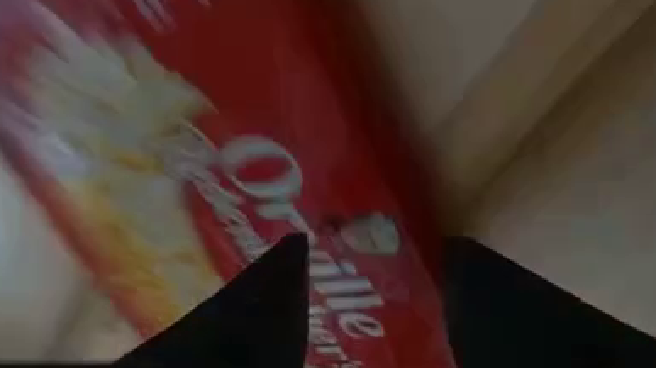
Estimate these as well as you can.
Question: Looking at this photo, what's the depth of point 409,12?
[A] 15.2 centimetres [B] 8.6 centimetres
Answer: B

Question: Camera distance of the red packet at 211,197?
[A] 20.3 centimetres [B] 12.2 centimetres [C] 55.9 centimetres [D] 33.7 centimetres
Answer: B

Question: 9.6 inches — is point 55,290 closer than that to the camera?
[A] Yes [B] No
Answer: A

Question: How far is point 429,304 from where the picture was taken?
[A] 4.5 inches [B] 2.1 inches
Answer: A

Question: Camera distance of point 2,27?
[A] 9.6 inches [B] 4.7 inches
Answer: B

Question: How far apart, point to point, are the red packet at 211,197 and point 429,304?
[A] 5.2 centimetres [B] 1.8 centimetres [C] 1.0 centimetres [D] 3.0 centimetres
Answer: A

